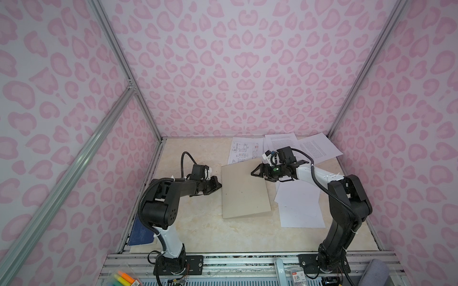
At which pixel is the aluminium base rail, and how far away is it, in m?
(228, 268), 0.740 m
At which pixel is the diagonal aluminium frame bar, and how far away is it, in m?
(54, 195), 0.533 m
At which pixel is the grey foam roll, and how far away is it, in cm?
(377, 272), 70.0 cm
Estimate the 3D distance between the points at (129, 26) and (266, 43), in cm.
60.8
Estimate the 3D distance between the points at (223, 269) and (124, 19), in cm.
113.0
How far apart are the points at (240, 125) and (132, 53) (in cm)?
69.2
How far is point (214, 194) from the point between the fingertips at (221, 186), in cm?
7.0
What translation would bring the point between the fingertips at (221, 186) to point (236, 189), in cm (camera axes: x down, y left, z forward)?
1.6, -8.4, -2.0
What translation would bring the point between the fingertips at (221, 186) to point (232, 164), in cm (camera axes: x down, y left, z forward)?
-11.0, -5.6, 10.2
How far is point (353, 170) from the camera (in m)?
1.042
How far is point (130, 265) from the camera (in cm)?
76.4
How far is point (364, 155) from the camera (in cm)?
95.9
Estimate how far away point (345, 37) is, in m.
0.808
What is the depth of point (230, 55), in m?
0.869
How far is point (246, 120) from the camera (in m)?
1.170
